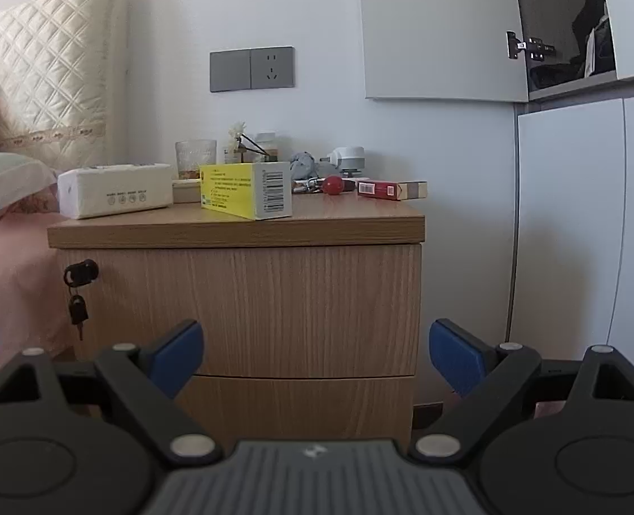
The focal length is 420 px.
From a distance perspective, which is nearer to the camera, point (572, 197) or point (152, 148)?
point (572, 197)

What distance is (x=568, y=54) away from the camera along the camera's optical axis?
0.735m

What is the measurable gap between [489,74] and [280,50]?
0.441m

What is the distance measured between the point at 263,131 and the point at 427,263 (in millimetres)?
445

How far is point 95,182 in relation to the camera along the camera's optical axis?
44.4 centimetres

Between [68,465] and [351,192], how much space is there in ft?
1.963

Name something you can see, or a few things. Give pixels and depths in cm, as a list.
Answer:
- wooden nightstand [299, 310]: 41.6 cm
- white adapter [346, 155]: 76.8 cm
- key [79, 280]: 39.7 cm
- red-and-white pack [388, 189]: 51.9 cm
- yellow box [245, 189]: 38.8 cm
- red ball [334, 185]: 61.6 cm

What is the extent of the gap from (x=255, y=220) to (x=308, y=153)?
1.577 feet

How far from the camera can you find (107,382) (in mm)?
76

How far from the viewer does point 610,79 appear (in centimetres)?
47.7

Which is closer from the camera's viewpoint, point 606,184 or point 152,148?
point 606,184

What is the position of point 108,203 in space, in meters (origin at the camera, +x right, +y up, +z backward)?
(-0.254, 0.062, -0.461)

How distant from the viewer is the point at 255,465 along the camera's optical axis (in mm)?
55

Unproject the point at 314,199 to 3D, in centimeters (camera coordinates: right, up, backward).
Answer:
(-0.3, 7.7, -55.7)

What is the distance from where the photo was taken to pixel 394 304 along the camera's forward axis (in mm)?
410

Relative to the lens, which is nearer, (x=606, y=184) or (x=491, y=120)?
(x=606, y=184)

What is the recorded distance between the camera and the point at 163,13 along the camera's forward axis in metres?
0.758

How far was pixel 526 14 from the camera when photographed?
719 millimetres
